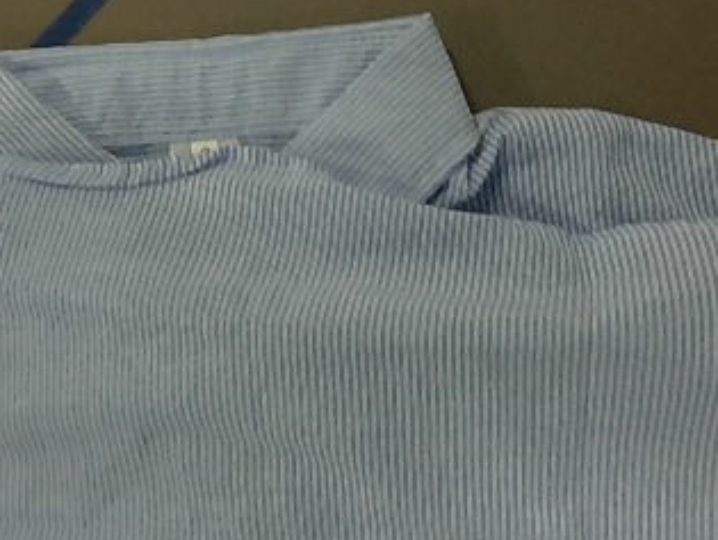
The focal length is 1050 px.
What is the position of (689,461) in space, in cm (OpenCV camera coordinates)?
(10.5, 6.0, 34.2)

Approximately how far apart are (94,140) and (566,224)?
168 mm

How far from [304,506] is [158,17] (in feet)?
0.584

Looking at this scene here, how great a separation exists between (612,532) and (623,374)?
50 mm

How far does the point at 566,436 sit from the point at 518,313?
4.2 centimetres

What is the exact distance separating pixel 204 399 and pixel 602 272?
141mm

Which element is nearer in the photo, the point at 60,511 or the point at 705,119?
the point at 705,119

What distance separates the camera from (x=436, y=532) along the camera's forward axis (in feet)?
1.160

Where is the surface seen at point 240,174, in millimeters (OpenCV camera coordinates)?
(-41, -33, 364)

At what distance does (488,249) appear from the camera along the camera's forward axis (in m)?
0.352

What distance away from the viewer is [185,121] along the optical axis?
37.0 cm

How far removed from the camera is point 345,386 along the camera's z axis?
0.357 metres

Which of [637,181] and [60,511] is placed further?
[60,511]

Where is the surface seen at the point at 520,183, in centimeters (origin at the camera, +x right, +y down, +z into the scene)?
(5.4, -2.9, 35.2)

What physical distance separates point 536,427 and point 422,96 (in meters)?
0.116

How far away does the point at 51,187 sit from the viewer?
371mm

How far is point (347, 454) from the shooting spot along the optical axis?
35.7 cm

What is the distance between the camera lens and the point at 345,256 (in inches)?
14.13

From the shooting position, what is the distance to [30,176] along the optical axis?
370mm

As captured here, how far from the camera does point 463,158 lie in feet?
1.160

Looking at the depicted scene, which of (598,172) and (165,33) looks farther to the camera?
(165,33)
